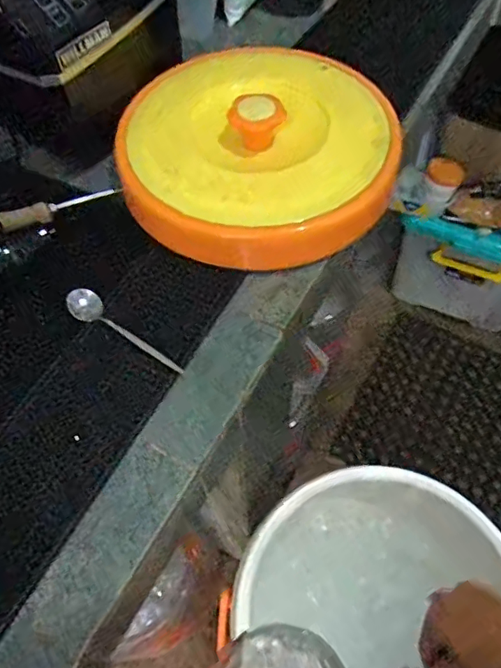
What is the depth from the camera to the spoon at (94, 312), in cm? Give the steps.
Opposite edges: (79, 288), (179, 374)
Actual size parallel to the image plane ~ 11.9 cm
Size in the image = sqrt((179 - 79)**2 + (374 - 288)**2) = 132 px
Focal length ~ 530 px
Depth = focal length * actual size / size in the image = 530 * 11.9 / 132 = 47.8 cm
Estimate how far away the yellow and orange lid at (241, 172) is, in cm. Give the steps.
Opposite edges: (114, 153), (402, 153)
Actual size parallel to the image plane ~ 30.2 cm
Size in the image = 402 - 114 = 288 px
Depth = focal length * actual size / size in the image = 530 * 30.2 / 288 = 55.6 cm
